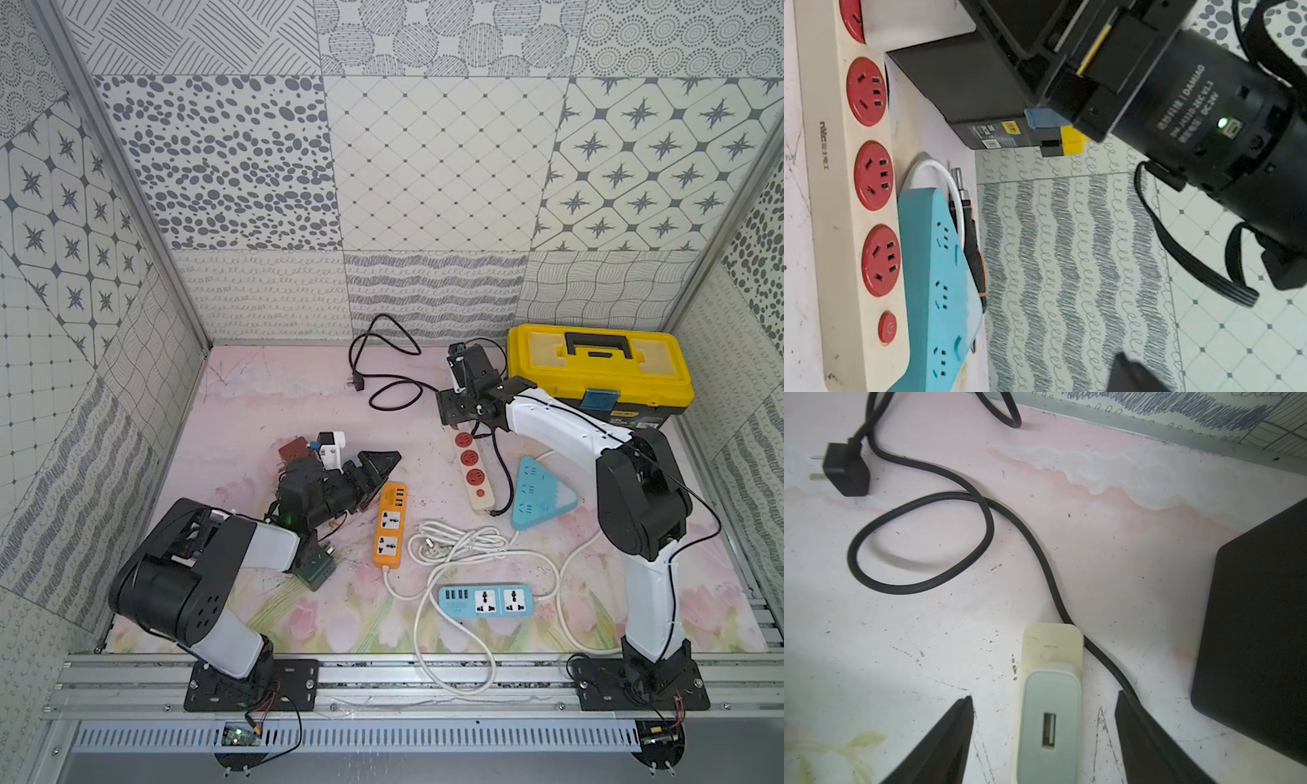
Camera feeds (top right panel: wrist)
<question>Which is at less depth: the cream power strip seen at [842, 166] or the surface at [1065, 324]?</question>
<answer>the cream power strip seen at [842, 166]</answer>
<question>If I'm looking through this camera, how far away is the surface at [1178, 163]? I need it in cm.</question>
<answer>about 23.2 centimeters</answer>
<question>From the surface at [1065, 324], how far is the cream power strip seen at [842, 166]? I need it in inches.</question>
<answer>about 23.5 inches</answer>
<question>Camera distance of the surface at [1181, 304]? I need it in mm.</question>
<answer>about 779 millimeters</answer>
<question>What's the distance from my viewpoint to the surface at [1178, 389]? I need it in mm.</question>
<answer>about 774 millimeters</answer>
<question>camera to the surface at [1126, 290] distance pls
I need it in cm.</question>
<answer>about 78.4 centimeters</answer>
